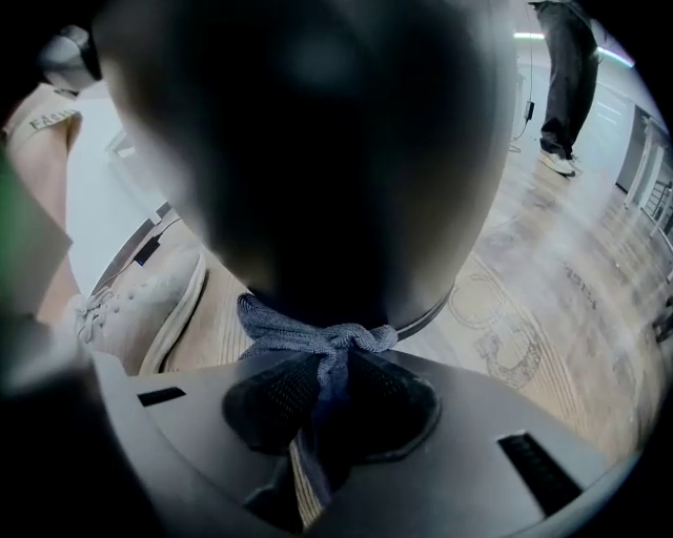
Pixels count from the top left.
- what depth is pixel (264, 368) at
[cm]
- ~6.5 cm
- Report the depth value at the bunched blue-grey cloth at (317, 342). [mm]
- ~100 mm
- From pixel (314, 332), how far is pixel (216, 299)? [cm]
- ~16.7 cm
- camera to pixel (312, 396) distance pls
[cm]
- ~8.9 cm
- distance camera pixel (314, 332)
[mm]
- ~104 mm
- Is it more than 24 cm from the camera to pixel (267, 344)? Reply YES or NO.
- NO
